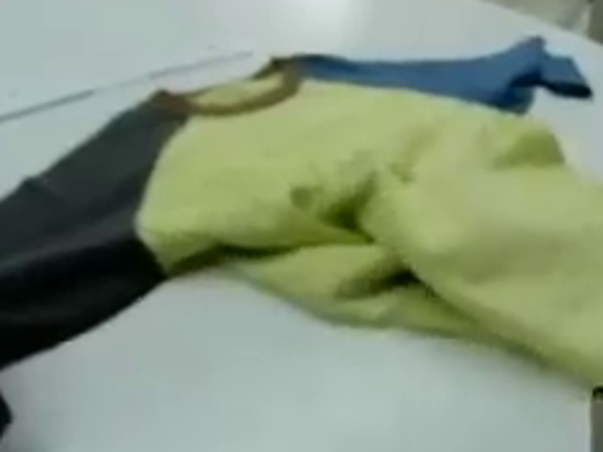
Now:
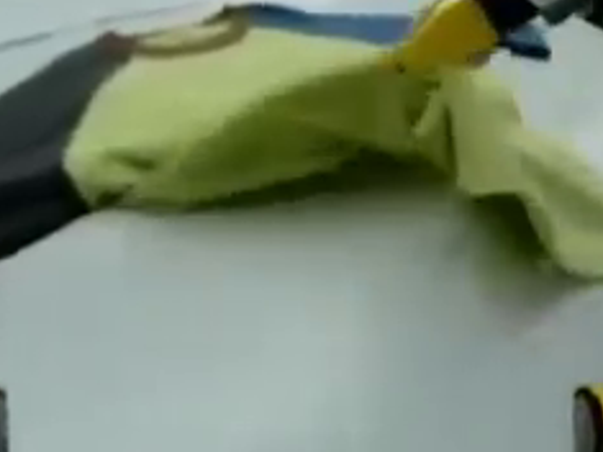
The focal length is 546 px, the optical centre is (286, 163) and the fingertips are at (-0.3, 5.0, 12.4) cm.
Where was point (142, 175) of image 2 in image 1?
[217, 240]
